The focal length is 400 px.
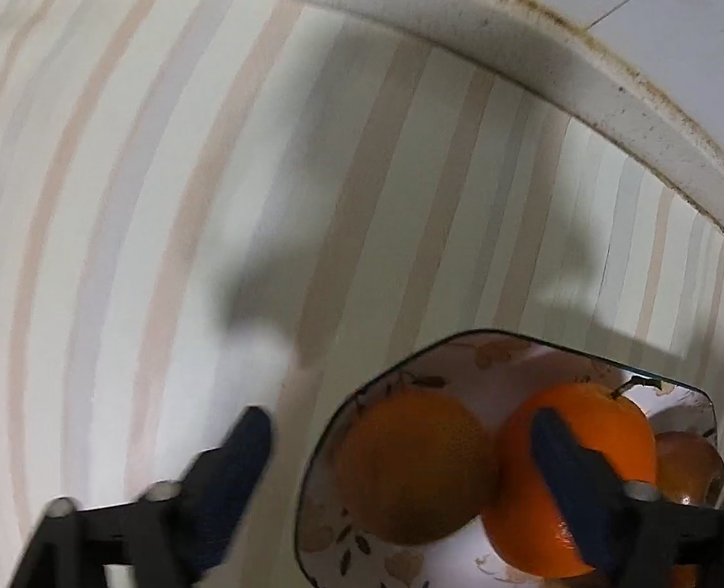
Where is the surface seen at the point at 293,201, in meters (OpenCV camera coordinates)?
(-0.029, -0.038, 0.160)

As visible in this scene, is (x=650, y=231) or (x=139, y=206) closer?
(x=139, y=206)

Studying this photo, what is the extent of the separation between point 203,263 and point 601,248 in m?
0.197

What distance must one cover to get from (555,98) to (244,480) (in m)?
0.216

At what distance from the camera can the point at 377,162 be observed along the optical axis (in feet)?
0.541

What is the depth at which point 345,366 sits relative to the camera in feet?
0.544

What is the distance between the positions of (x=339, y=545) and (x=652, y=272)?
22.8 centimetres

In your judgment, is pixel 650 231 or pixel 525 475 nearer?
pixel 525 475

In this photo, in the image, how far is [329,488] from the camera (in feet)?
0.457

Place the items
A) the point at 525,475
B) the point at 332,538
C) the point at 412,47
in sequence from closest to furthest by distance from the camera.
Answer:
the point at 525,475
the point at 332,538
the point at 412,47

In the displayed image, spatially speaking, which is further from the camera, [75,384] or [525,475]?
[75,384]

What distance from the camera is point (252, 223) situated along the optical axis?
6.22 inches

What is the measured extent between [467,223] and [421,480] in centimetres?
11.2

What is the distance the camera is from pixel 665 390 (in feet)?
0.553

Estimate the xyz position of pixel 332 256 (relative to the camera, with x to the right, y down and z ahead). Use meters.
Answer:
(-0.012, -0.016, 0.164)

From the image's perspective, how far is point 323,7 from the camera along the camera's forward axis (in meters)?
0.157

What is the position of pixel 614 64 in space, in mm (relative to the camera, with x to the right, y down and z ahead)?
(117, -112, 136)

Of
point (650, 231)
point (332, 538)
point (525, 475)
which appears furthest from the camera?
point (650, 231)

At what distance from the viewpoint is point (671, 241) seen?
7.64 inches

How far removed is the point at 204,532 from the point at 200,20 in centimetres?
20.6

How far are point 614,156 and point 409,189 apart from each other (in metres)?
0.129

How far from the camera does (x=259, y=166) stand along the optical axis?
0.157 metres

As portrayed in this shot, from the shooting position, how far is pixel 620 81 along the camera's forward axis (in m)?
0.139
